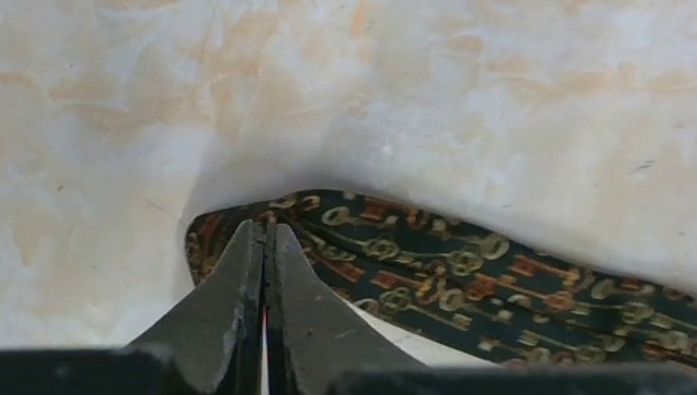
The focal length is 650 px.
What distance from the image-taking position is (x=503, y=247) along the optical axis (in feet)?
0.803

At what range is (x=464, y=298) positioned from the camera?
0.246 metres

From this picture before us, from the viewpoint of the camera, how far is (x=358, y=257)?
0.739 feet

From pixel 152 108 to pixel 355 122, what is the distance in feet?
0.225

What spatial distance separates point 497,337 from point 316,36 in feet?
0.425

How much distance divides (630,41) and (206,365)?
0.731ft

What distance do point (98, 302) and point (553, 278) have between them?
164 mm

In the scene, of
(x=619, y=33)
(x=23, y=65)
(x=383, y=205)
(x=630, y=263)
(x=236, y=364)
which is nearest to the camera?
(x=236, y=364)

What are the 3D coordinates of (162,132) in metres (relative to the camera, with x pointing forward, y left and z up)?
(0.206, 0.061, 0.021)

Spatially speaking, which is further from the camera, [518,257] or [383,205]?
[518,257]

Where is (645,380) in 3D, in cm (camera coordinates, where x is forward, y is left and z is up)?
(3.6, -1.5, -0.9)

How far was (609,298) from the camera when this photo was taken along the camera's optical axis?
0.857ft

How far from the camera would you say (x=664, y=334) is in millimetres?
274

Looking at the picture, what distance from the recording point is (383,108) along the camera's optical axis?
0.225 meters

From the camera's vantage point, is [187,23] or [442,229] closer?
[187,23]

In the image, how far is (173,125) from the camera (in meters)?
0.206

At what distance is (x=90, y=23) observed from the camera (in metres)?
0.192

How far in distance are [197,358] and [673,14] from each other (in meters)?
0.237

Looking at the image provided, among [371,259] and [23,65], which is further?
[371,259]

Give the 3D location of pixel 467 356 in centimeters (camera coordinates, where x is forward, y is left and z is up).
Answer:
(25.3, -4.3, -5.9)

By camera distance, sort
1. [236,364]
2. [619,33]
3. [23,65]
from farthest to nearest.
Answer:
[619,33] > [23,65] > [236,364]

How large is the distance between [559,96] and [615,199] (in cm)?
4.7

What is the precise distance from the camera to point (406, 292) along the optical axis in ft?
0.780
